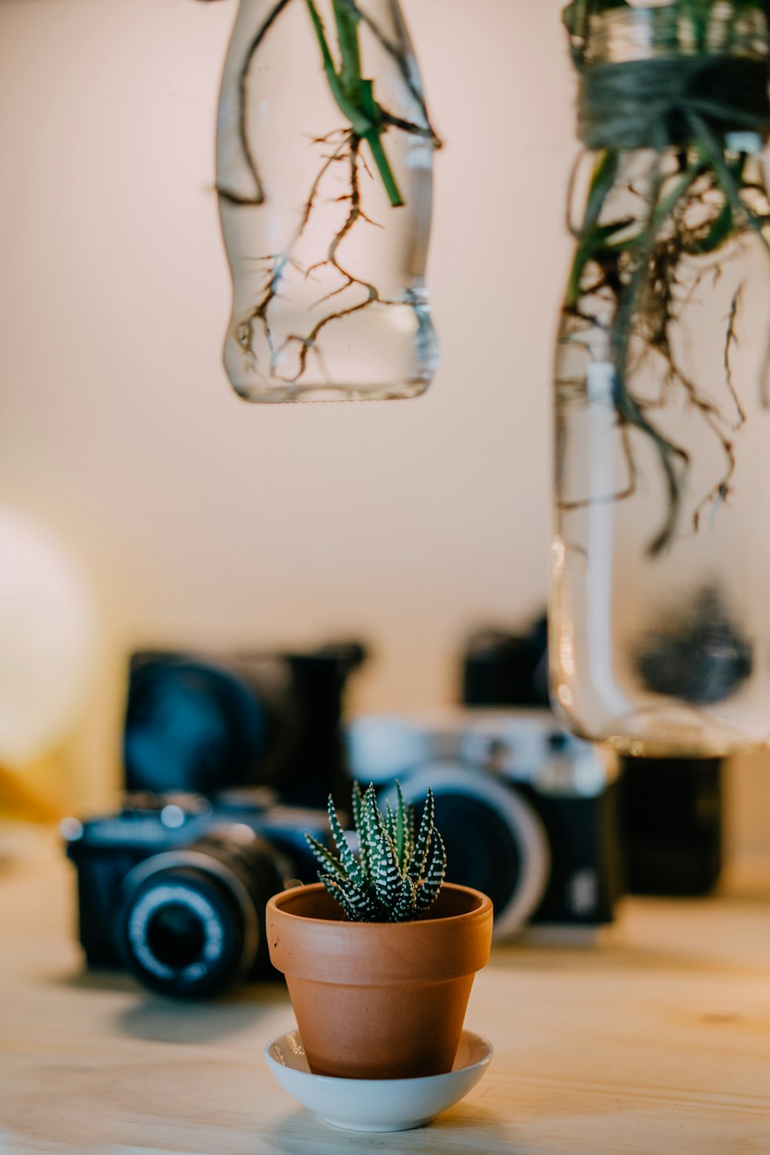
the vintage rangefinder camera at (507, 808) camera distance - 32.8 in.
Euclidean distance the vintage rangefinder camera at (507, 808) to the terracotta pot at (380, 982) - 9.4 in.
the terracotta pot at (380, 982) z distance from camera - 23.8 in.
